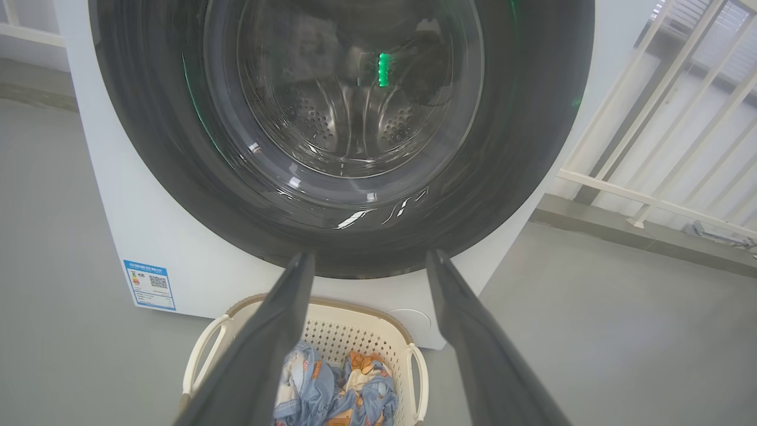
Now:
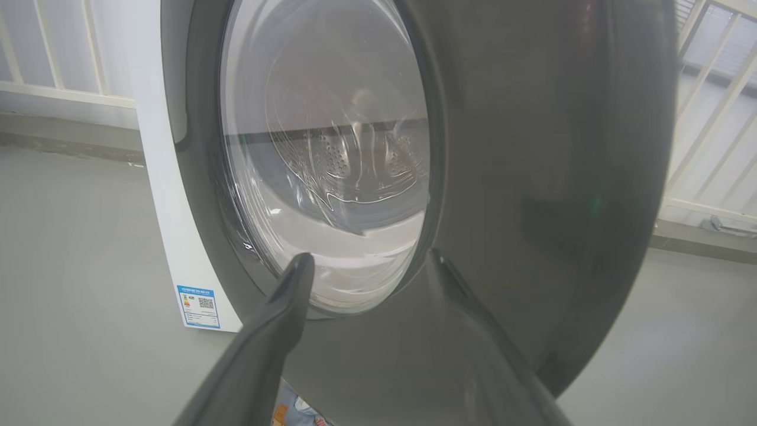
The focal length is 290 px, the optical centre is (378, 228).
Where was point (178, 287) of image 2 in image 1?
[125, 262]
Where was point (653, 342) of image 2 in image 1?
[633, 344]
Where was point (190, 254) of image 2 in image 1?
[138, 224]
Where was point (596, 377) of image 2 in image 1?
[576, 379]
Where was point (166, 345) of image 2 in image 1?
[112, 326]
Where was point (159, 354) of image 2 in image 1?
[103, 336]
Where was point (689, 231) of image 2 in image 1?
[673, 234]
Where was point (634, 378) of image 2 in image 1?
[614, 382]
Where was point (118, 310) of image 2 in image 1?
[60, 283]
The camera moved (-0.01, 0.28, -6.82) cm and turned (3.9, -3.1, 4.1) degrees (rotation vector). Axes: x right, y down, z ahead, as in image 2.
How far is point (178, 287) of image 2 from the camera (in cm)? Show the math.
Same point in image 1: (125, 262)
Lens distortion: too large to triangulate
Depth ≈ 53.5 cm
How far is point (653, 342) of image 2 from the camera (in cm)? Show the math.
Same point in image 1: (633, 344)
Lens distortion: too large to triangulate
Depth ≈ 84.0 cm
